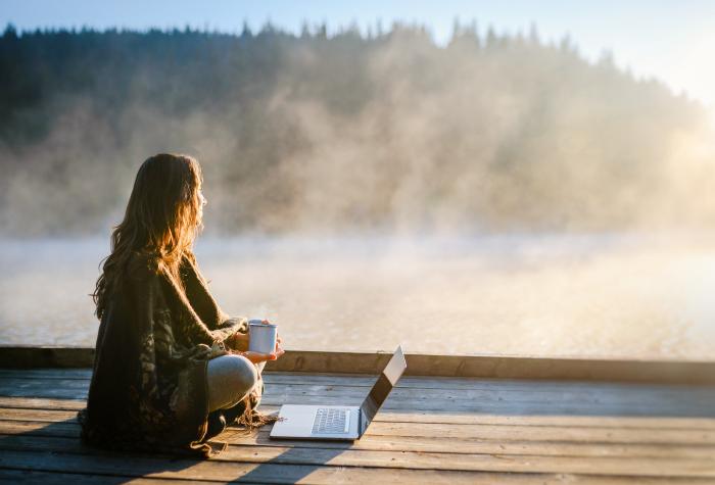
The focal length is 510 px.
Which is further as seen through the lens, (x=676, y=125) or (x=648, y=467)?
(x=676, y=125)

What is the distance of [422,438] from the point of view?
172cm

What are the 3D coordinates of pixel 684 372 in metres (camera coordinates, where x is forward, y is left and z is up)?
(2.27, -1.45, -0.57)

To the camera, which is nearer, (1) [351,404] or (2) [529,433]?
(2) [529,433]

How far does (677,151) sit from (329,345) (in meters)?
45.3

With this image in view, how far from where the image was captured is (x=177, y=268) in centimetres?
169

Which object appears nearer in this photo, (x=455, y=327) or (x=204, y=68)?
(x=455, y=327)

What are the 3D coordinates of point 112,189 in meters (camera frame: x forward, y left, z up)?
(35.84, 17.12, 3.72)

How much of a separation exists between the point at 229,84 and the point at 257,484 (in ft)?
147

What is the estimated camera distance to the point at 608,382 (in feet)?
7.58

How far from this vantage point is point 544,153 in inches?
1618

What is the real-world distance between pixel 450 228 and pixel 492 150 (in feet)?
33.5

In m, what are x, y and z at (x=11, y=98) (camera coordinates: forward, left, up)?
(37.72, 25.46, 10.60)

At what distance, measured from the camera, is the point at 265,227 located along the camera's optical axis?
33125 millimetres

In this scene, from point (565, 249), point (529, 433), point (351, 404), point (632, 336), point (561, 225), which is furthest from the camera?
point (561, 225)

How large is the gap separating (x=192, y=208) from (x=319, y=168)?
4000 cm

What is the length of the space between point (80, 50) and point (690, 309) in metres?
46.2

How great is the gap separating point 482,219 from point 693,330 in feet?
96.6

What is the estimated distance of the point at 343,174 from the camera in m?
42.2

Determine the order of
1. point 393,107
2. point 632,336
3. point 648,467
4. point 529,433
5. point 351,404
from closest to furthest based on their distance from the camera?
1. point 648,467
2. point 529,433
3. point 351,404
4. point 632,336
5. point 393,107

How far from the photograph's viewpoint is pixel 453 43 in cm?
4922

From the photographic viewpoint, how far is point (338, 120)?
4428cm

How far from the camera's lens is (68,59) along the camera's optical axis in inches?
1631
